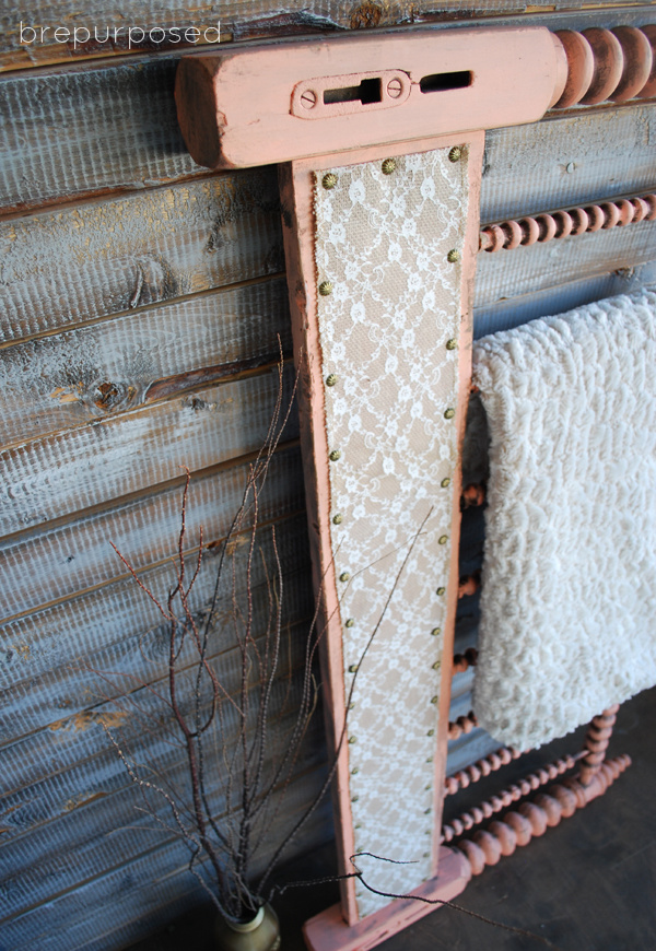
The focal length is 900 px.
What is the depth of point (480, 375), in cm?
93.5
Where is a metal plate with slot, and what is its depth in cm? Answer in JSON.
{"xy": [350, 94], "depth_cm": 74.3}
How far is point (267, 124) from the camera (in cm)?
70.0
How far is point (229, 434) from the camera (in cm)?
92.6
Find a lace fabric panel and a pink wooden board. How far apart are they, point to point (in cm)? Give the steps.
Lace fabric panel: pixel (391, 477), depth ≈ 93.5 cm
Pink wooden board: pixel (325, 500), depth ≈ 90.6 cm
Offset across the image ≈ 7.3 cm
Depth offset = 93.5 - 90.6 = 2.9 cm
Straight-line distance = √(offset across the image² + depth offset²) = √(7.3² + 2.9²) = 7.9 cm
